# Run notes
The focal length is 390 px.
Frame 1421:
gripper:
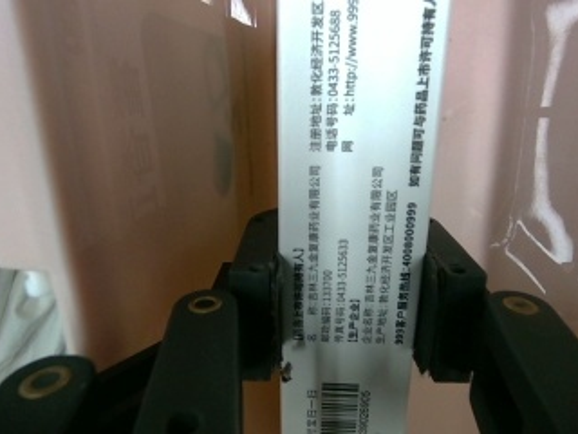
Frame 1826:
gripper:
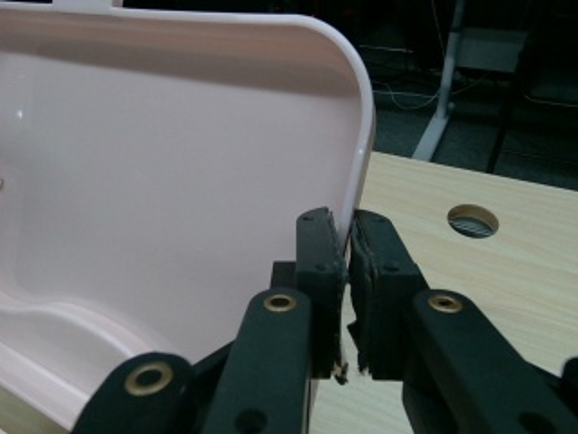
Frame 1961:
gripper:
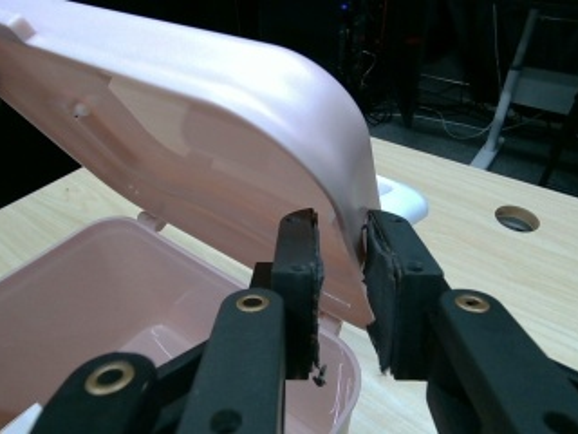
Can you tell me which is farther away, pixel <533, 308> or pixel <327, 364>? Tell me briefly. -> Looks like pixel <533, 308>.
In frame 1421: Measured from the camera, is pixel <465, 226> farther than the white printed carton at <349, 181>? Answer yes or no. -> Yes.
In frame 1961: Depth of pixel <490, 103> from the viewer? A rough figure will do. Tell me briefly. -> Close to 198 cm.
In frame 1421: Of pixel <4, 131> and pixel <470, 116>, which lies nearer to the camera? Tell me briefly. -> Pixel <4, 131> is closer.
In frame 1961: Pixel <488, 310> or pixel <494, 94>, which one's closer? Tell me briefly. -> Pixel <488, 310>.
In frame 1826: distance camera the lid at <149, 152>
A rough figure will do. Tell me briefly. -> About 18 cm from the camera.
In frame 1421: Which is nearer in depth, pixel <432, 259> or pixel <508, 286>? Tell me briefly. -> Pixel <432, 259> is nearer.
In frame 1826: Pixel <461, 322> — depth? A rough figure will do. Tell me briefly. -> Its depth is about 6 cm.
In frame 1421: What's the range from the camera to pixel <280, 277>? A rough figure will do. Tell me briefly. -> That's 7 cm.
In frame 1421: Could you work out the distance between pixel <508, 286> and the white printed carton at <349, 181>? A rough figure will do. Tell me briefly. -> Around 14 cm, point to point.
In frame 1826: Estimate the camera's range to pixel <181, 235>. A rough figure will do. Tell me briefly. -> Looks like 17 cm.
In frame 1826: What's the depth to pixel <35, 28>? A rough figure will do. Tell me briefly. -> About 19 cm from the camera.
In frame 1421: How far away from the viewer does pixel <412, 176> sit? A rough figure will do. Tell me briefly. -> It's roughly 6 cm from the lens.
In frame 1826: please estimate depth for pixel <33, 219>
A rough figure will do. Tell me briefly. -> Estimated at 21 cm.
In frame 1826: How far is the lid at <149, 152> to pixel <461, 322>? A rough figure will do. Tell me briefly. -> My estimate is 15 cm.
